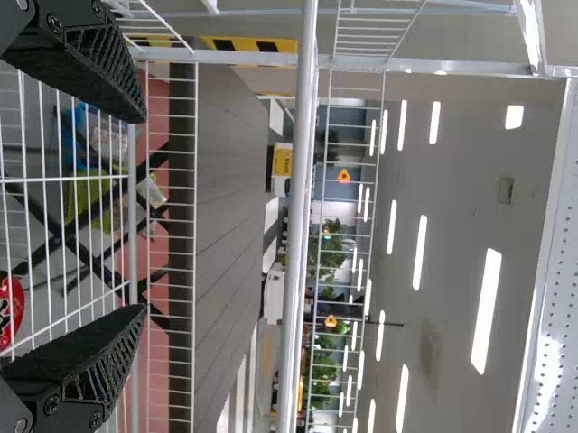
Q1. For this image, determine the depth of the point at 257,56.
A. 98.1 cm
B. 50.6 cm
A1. B

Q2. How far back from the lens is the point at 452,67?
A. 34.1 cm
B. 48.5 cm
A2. B

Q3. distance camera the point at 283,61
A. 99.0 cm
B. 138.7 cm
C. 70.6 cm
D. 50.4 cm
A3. D

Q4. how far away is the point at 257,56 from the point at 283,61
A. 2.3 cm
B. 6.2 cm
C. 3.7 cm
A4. C

